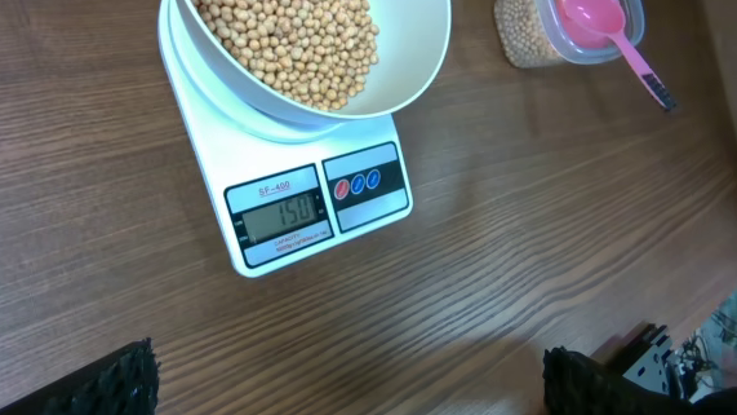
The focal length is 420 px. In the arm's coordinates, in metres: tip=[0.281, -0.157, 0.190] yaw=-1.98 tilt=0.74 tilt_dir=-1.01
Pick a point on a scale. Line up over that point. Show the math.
Scale: pixel (306, 184)
Going straight down, the gripper lands at: (215, 306)
Gap right in the picture ≈ 0.054 m
Gap up in the picture ≈ 0.084 m
Picture right, in the arm's axes = (cos(yaw), sin(yaw)) = (cos(-1.98), sin(-1.98)) = (-0.398, -0.917)
Picture up, in the arm's axes = (-sin(yaw), cos(yaw)) = (0.917, -0.398)
Move = gap right · picture right + gap up · picture up = 0.054 · (-0.398, -0.917) + 0.084 · (0.917, -0.398) = (0.056, -0.083) m
Target = tip + move = (0.281, -0.157) + (0.056, -0.083) = (0.337, -0.240) m
Distance to move = √(0.056² + (-0.083)²) = 0.100 m
Lined up before the move (within 0.02 m)? 0.100 ≥ 0.02, so no
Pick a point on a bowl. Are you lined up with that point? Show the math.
Bowl: pixel (409, 12)
Going straight down, the gripper lands at: (215, 306)
Gap right in the picture ≈ 0.104 m
Gap up in the picture ≈ 0.200 m
Picture right, in the arm's axes = (cos(yaw), sin(yaw)) = (cos(-1.98), sin(-1.98)) = (-0.398, -0.917)
Picture up, in the arm's axes = (-sin(yaw), cos(yaw)) = (0.917, -0.398)
Move = gap right · picture right + gap up · picture up = 0.104 · (-0.398, -0.917) + 0.200 · (0.917, -0.398) = (0.142, -0.175) m
Target = tip + move = (0.281, -0.157) + (0.142, -0.175) = (0.423, -0.332) m
Distance to move = √(0.142² + (-0.175)²) = 0.225 m
Lined up (within 0.02 m)? 0.225 ≥ 0.02, so no
